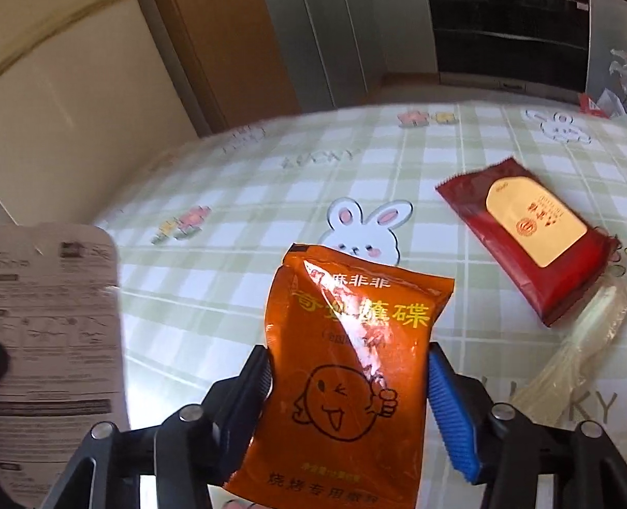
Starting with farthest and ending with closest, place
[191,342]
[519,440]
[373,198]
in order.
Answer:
[373,198] → [191,342] → [519,440]

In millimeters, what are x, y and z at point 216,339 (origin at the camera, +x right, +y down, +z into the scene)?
(-75, 63, 227)

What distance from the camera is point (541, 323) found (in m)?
0.158

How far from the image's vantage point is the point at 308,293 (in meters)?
0.125

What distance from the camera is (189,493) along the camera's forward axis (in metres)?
0.047

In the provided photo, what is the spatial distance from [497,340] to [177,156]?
22.41 inches

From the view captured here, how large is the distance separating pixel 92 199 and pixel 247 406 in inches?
25.66

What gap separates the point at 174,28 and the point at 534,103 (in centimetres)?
171.7

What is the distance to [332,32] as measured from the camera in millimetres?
1176

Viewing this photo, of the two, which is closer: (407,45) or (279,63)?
(279,63)

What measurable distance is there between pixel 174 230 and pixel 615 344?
43.0 cm

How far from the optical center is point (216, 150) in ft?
1.591

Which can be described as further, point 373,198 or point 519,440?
point 373,198

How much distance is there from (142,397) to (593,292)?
0.334 metres

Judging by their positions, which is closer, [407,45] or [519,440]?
[519,440]

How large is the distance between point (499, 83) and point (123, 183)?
191.9cm

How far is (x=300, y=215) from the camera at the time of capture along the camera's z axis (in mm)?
297

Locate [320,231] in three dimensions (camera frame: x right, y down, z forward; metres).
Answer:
(0.006, -0.020, 0.274)

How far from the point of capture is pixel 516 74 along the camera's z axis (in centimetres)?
134.2

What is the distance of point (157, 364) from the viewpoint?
0.227m

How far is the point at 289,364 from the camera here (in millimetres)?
110

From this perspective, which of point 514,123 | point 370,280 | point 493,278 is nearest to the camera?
point 370,280

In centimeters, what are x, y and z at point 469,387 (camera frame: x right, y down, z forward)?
(4.6, 4.0, 8.1)
